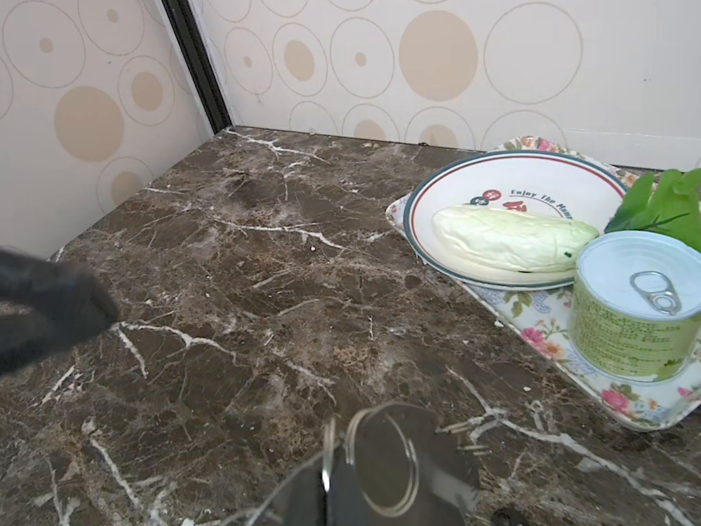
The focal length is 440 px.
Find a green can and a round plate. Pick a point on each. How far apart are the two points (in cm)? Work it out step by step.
Green can: pixel (648, 286), depth ≈ 27.2 cm
Round plate: pixel (539, 182), depth ≈ 45.2 cm
Gap across the image ≈ 8.5 cm
Depth gap = 45.2 − 27.2 = 18.0 cm
Distance = √(gap across the image² + depth gap²) = √(8.5² + 18.0²) = 19.9 cm
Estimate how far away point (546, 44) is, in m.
0.48
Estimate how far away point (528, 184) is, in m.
0.46
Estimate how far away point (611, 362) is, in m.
0.29
